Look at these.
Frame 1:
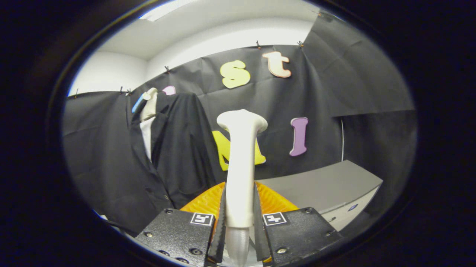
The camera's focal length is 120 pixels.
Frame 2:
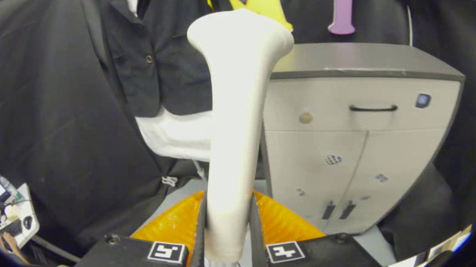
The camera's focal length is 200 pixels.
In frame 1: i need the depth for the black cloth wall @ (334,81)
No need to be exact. ~0.48 meters
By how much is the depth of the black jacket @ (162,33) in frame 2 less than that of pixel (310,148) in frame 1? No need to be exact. 0.29 meters
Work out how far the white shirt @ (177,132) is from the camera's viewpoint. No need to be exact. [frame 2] ~0.56 meters
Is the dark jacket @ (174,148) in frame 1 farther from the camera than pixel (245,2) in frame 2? no
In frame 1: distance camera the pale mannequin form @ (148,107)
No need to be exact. ~0.35 meters
